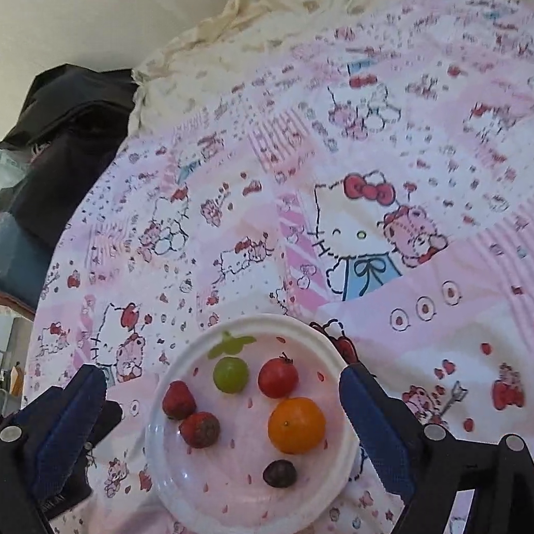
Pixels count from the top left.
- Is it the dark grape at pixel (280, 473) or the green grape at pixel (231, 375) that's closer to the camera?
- Should be the dark grape.
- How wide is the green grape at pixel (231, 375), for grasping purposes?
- About 3 cm across.
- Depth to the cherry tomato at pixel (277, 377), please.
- 24 cm.
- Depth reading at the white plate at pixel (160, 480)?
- 25 cm or so.
